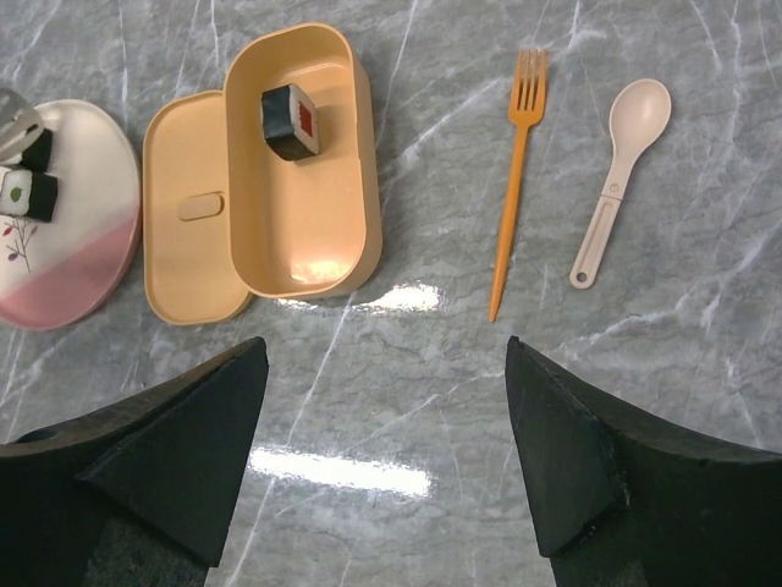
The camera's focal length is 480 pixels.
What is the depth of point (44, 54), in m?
0.47
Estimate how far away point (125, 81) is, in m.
0.43
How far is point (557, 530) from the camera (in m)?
0.10
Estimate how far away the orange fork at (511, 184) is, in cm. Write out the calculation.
Physical size ≈ 16.0 cm
Edges: (492, 285), (537, 51)
Size in pixels = sqrt((537 - 492)^2 + (285 - 51)^2) = 238 px
Depth = focal length * physical size / size in pixels = 480 * 16.0 / 238 = 32.3 cm
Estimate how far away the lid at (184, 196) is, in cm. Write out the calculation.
Physical size ≈ 18.8 cm
Edges: (171, 103), (202, 322)
Size in pixels = sqrt((202 - 171)^2 + (322 - 103)^2) = 221 px
Depth = focal length * physical size / size in pixels = 480 * 18.8 / 221 = 40.8 cm
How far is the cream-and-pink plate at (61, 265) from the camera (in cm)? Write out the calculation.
Physical size ≈ 20.0 cm
Edges: (70, 100), (70, 322)
Size in pixels = 322 - 100 = 222 px
Depth = focal length * physical size / size in pixels = 480 * 20.0 / 222 = 43.2 cm
